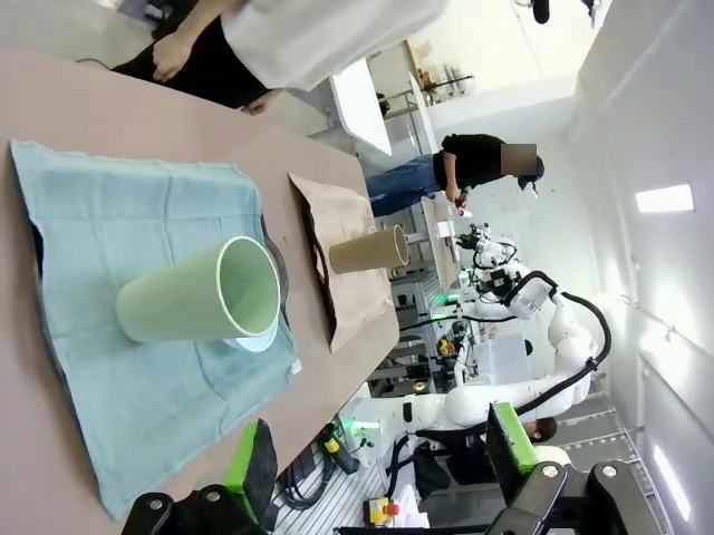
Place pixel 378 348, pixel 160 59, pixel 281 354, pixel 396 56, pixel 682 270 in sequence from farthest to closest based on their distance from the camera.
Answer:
pixel 396 56
pixel 682 270
pixel 378 348
pixel 160 59
pixel 281 354

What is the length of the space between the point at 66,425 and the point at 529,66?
212.95 inches

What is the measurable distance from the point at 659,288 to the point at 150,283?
3981 millimetres

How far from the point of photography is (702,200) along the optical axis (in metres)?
2.104

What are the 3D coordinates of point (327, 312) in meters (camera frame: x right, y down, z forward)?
(-0.061, 0.081, 0.835)

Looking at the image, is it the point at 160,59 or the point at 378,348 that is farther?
the point at 378,348

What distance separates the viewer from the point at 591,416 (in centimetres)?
430.1

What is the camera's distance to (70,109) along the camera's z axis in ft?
1.096

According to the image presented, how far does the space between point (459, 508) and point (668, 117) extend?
4047 millimetres

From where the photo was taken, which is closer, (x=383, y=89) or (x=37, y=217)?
(x=37, y=217)

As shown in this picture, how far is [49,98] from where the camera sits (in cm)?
30.7

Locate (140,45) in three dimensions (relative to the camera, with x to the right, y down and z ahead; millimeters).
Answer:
(-952, -1003, 1405)

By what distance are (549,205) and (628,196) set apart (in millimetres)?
1203

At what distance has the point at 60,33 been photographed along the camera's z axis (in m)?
1.005

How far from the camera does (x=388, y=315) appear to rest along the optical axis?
1.222 meters

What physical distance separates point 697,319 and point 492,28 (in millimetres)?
4234

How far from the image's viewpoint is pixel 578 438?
4.066 meters

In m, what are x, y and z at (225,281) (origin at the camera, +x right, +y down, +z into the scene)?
(-0.124, 0.008, 0.372)

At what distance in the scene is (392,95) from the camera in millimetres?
4070

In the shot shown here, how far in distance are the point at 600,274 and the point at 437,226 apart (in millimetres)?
3005

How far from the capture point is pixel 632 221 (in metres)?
3.439

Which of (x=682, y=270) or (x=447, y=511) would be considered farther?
(x=447, y=511)

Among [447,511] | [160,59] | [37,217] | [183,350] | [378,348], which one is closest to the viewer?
[37,217]
